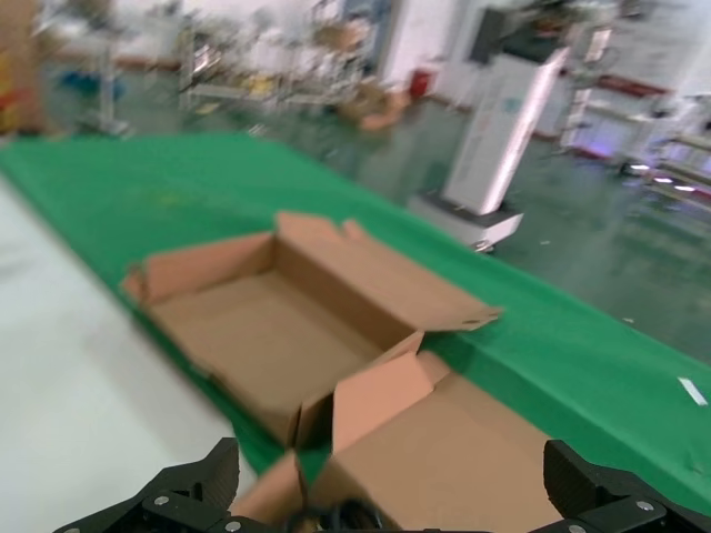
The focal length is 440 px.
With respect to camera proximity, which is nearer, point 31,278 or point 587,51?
point 31,278

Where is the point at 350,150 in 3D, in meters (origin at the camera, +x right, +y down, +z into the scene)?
(-0.071, -1.135, 4.161)

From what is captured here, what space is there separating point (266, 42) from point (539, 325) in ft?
16.134

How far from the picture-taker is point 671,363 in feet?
2.043

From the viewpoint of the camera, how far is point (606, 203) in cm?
453.7

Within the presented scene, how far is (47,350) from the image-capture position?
39.3 cm

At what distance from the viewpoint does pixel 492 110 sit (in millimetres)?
2353

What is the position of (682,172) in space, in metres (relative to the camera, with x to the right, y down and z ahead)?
(3.874, -1.152, 5.132)

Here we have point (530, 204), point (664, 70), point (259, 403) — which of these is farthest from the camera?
point (664, 70)

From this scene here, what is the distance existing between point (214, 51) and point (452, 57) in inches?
137.69

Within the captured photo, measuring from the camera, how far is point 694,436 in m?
0.499

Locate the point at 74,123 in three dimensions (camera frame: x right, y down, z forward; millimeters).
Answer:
(-2056, -1058, 3129)

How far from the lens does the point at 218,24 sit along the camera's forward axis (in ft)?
14.583

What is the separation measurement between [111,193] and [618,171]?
6278 millimetres

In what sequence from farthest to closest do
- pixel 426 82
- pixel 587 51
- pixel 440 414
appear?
pixel 426 82 > pixel 587 51 > pixel 440 414

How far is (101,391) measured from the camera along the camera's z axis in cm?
37.1

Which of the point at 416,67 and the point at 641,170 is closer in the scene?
the point at 641,170

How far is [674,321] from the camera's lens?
264.9 centimetres

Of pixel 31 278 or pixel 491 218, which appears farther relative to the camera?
pixel 491 218

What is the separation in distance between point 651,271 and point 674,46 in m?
3.585

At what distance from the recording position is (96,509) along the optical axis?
292 mm

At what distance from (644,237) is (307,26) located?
4189mm

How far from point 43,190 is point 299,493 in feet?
1.923
